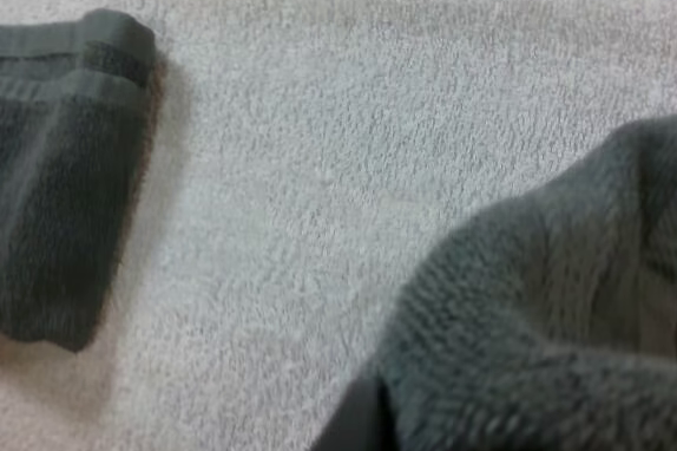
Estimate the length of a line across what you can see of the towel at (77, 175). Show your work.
True size ~ 16.6 cm
Endpoints: (77, 21), (77, 350)
Apparent size = 350 - 21 = 329 px
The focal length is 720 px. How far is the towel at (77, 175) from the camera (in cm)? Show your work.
Depth = focal length * true size / apparent size = 720 * 16.6 / 329 = 36.3 cm
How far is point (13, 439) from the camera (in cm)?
36.1
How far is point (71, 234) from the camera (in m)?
0.335
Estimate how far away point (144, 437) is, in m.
0.329
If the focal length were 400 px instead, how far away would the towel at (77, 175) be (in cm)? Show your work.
Depth = focal length * true size / apparent size = 400 * 16.6 / 329 = 20.2 cm
